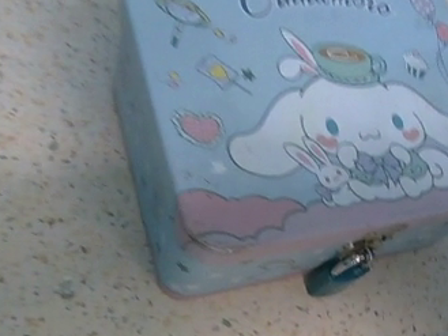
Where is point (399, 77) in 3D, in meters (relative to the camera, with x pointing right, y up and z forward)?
(0.083, 0.043, 0.247)

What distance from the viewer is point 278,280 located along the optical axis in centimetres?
26.3

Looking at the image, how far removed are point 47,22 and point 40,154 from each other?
3.10 inches

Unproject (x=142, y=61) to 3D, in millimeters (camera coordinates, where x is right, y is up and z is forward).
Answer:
(-30, 39, 212)

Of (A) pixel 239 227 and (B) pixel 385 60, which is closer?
(A) pixel 239 227

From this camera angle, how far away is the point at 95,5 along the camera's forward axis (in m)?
0.316

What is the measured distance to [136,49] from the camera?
0.215 m

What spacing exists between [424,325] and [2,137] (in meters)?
0.233

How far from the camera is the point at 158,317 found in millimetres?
241

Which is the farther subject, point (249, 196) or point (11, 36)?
point (11, 36)

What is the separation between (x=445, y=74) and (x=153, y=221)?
159 mm

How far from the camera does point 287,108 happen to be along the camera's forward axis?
22.0 centimetres

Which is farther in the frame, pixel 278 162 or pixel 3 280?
pixel 3 280

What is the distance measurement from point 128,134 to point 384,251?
141mm

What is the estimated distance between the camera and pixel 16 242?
0.797 ft

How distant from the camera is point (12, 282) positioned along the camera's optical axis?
234 mm

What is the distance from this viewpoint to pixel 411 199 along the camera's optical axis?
215 millimetres
